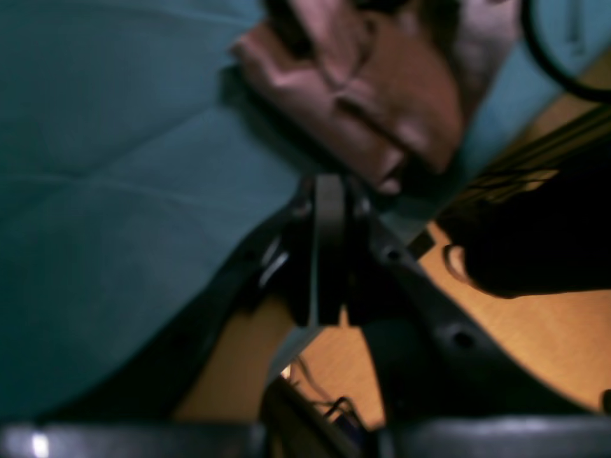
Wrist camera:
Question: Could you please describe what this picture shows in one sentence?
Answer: A dark gripper points down over a bluish-green surface with a crumpled piece of reddish-brown fabric on it, and an orange-brown floor with dark cables is visible beyond the edge.

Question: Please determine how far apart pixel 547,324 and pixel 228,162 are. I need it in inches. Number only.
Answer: 52.7

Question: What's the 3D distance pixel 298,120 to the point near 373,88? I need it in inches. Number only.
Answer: 2.2

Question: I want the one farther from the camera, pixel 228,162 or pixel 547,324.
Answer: pixel 547,324

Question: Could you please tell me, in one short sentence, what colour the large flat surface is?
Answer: The large flat surface is a dark bluish green.

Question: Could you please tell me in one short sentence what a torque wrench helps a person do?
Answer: It helps tighten a bolt or nut to a set torque.

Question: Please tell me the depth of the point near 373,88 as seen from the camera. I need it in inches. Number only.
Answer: 9.0

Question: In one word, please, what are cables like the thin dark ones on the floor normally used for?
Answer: Connecting

